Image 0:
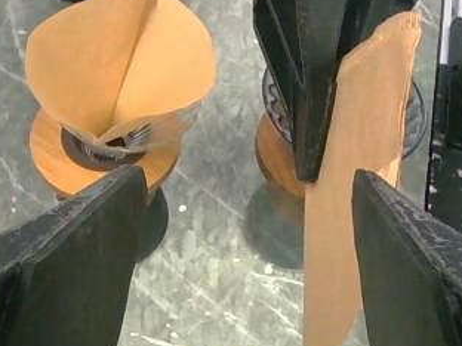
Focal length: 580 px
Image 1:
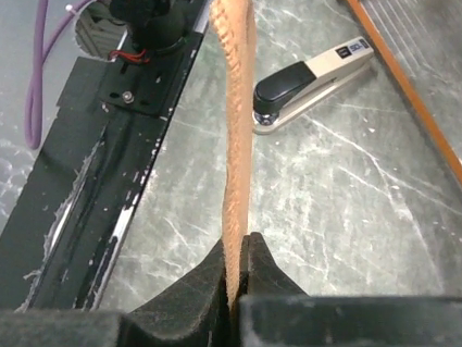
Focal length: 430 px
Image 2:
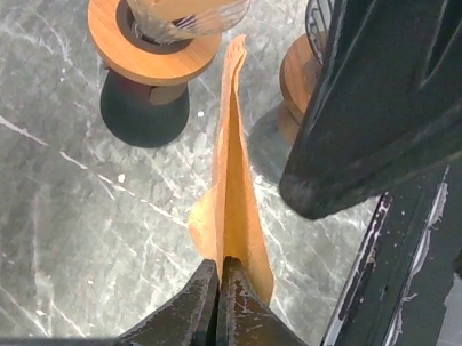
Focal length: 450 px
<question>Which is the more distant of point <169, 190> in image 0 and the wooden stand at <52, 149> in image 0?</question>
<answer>point <169, 190> in image 0</answer>
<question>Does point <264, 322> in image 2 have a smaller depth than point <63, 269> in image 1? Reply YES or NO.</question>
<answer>YES</answer>
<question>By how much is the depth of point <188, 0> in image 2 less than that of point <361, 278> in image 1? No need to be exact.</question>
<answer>6 inches</answer>
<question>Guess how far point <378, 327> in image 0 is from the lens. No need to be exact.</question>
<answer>roughly 5 inches</answer>
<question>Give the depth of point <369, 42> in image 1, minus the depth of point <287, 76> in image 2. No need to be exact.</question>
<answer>5 inches</answer>
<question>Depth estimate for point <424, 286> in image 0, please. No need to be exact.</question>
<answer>roughly 4 inches</answer>
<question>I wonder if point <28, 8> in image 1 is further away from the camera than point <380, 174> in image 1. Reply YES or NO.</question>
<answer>YES</answer>
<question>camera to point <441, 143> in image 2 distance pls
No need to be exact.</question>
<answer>roughly 3 inches</answer>
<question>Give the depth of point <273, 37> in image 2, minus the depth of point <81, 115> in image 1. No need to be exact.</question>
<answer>3 inches</answer>
